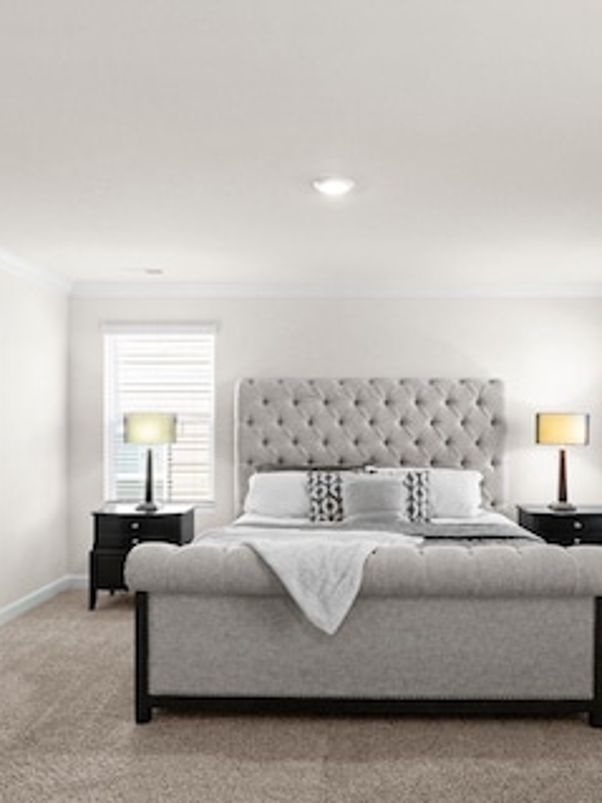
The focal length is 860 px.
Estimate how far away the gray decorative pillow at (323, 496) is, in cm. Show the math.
Endpoints: (324, 470), (324, 523)
True size ≈ 36.9 cm
Size in the image = 523 − 470 = 53 px
Distance from the camera = focal length × true size ÷ size in the image = 860 × 36.9 ÷ 53 = 598.8 cm
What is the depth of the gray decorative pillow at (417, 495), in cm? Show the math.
Endpoints: (418, 468), (419, 523)
True size ≈ 38.6 cm
Size in the image = √((419 − 418)² + (523 − 468)²) = 55 px
Distance from the camera = focal length × true size ÷ size in the image = 860 × 38.6 ÷ 55 = 603.6 cm
